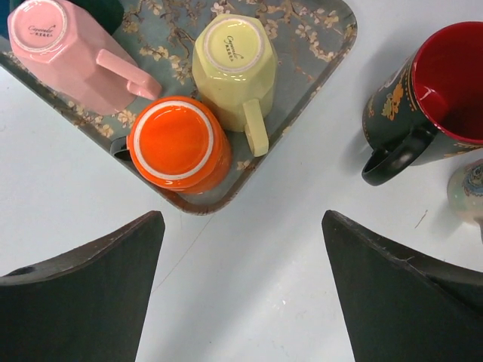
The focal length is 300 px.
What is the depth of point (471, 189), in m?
0.291
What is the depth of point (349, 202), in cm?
33.4
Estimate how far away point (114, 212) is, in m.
0.338
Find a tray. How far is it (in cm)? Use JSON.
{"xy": [312, 33], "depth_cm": 35.4}
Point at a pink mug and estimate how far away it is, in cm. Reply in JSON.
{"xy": [57, 41], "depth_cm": 23.9}
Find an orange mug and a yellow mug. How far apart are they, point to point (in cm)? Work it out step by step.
Orange mug: pixel (176, 145), depth ≈ 25.8 cm
Yellow mug: pixel (235, 60), depth ≈ 23.5 cm
Offset across the image ≈ 8.3 cm
Depth offset = 25.8 − 23.5 = 2.3 cm
Distance = √(offset across the image² + depth offset²) = √(8.3² + 2.3²) = 8.6 cm
